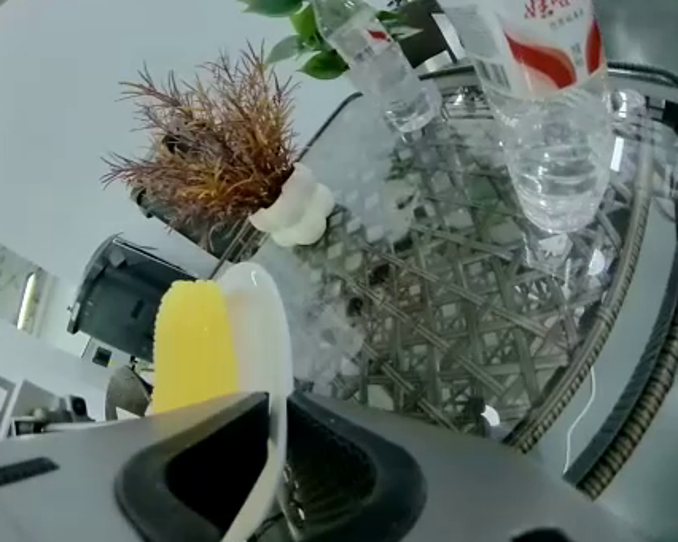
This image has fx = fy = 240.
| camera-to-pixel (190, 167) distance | 20.2 centimetres |
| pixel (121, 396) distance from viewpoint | 88.7 centimetres |
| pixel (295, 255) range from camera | 36.4 centimetres |
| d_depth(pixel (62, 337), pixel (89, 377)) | 32.3 centimetres |
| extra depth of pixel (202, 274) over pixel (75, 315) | 90.0 centimetres |
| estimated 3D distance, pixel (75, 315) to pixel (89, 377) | 48.8 centimetres |
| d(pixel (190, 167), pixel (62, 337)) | 260.9 centimetres |
